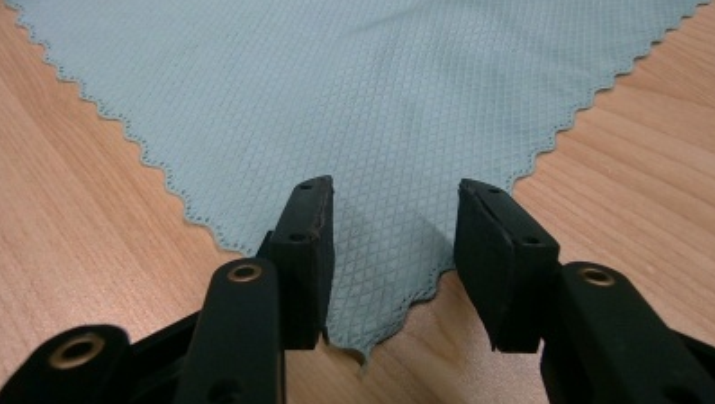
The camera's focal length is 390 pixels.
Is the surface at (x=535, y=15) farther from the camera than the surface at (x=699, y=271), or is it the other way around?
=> The surface at (x=535, y=15)
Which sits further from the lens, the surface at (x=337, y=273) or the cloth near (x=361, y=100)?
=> The cloth near (x=361, y=100)
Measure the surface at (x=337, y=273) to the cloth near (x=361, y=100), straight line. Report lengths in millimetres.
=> 65 millimetres
